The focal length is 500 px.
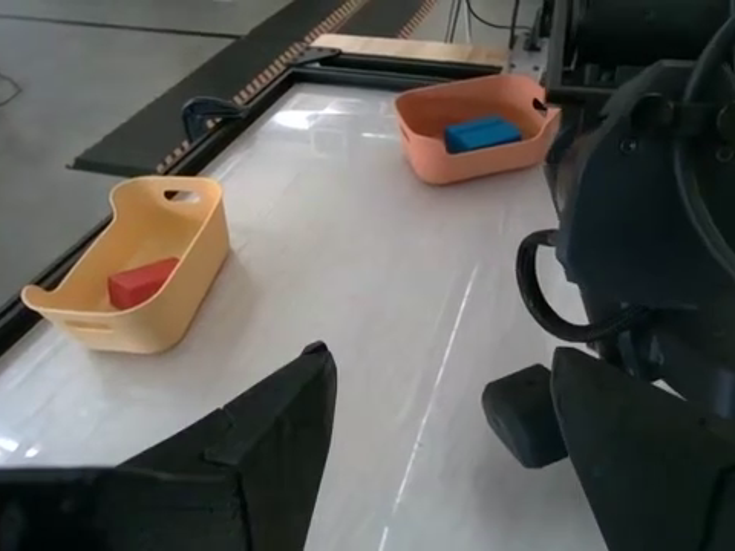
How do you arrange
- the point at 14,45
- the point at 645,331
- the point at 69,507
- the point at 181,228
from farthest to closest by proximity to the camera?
the point at 14,45, the point at 181,228, the point at 645,331, the point at 69,507

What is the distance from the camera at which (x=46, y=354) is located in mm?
395

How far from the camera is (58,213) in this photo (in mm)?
2064

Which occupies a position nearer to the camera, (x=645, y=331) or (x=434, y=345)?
(x=645, y=331)

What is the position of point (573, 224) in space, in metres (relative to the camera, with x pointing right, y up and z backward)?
(0.065, 0.016, -0.153)

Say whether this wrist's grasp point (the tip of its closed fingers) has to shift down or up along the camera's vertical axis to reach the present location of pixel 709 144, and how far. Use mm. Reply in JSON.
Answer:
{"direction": "up", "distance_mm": 60}

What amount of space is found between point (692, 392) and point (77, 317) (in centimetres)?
36.7

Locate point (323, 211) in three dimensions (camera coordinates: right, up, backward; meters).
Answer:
(-0.042, 0.063, -0.499)

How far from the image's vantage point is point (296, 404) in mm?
78

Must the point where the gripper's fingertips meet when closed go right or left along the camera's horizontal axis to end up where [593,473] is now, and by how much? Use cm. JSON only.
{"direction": "right", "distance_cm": 2.3}

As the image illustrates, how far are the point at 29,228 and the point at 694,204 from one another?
235.5 cm

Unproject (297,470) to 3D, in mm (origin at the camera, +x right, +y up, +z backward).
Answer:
(-11, -31, -79)

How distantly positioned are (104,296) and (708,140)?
431mm

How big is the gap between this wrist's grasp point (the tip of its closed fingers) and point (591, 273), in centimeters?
7.6

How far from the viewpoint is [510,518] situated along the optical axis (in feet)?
0.886

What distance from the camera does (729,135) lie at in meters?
0.138

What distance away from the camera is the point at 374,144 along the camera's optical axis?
58.0cm

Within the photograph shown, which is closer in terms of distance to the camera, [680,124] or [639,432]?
[639,432]

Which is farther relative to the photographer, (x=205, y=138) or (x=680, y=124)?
(x=205, y=138)

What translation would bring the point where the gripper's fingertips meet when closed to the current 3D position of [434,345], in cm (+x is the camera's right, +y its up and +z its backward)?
(3.3, -3.2, -25.9)

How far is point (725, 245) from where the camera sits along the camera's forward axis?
135 millimetres

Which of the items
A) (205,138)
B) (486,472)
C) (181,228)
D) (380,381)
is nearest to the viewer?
(486,472)

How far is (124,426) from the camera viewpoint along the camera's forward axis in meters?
0.338

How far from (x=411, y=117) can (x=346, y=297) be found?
0.237m

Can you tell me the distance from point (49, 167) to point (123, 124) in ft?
1.312

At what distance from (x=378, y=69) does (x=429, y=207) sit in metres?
0.323

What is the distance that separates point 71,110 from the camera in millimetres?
2706
